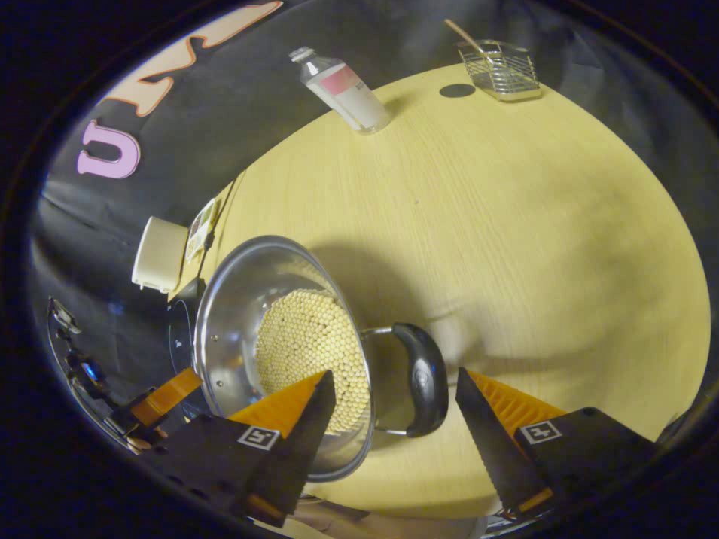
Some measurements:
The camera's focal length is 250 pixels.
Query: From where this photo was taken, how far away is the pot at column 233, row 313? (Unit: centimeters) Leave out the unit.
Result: 28.8
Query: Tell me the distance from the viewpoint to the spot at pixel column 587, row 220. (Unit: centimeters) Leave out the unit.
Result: 12.7
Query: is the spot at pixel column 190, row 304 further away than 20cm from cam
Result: Yep.
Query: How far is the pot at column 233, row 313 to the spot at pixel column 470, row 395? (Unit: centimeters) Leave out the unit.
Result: 29.3
